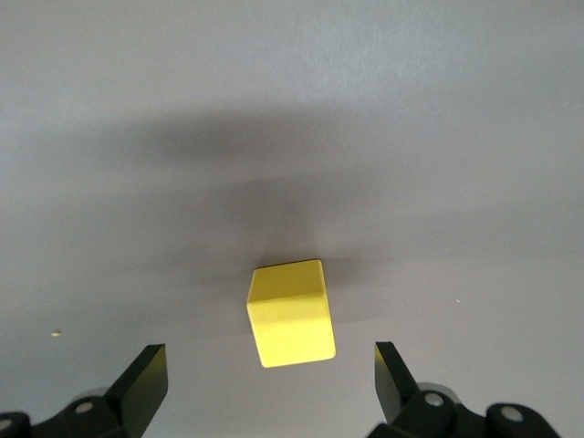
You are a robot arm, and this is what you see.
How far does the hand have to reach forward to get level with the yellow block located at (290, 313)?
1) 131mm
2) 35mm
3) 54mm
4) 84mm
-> 3)
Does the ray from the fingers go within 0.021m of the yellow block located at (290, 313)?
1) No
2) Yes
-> 2)
